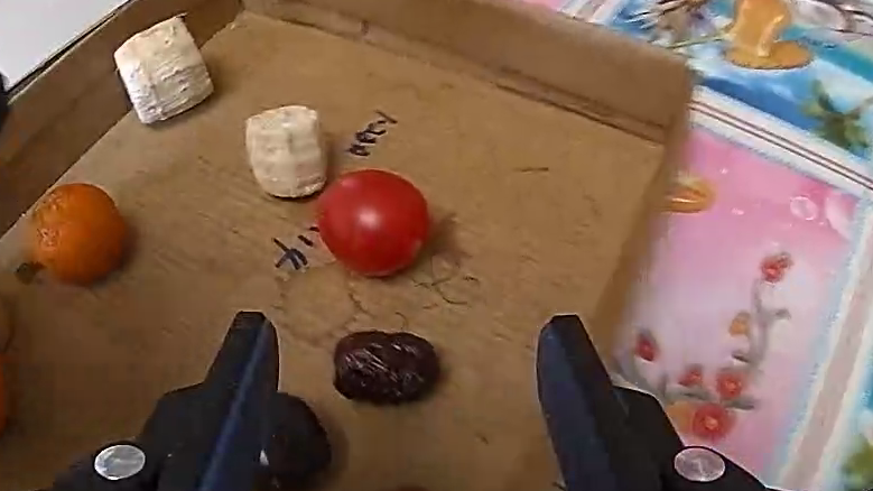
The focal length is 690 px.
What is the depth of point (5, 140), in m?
0.221
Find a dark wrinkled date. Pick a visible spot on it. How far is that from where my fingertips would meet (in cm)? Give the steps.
Where the fingertips would meet: pixel (409, 340), depth ≈ 12.9 cm
Dark wrinkled date: pixel (379, 366), depth ≈ 16.8 cm
Forward = object depth − fingertip depth = 16.8 − 12.9 = 3.9 cm
Right of the fingertips ≈ -0.7 cm
Down from the fingertips ≈ 1.8 cm
Straight-line distance = √(forward² + right² + down²) = √(3.9² + (-0.7)² + 1.8²) = 4.4 cm
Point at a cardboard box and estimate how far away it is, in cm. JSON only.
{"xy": [535, 128], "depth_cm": 24.3}
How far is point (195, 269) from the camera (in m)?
0.208
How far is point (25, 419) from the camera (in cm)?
17.3
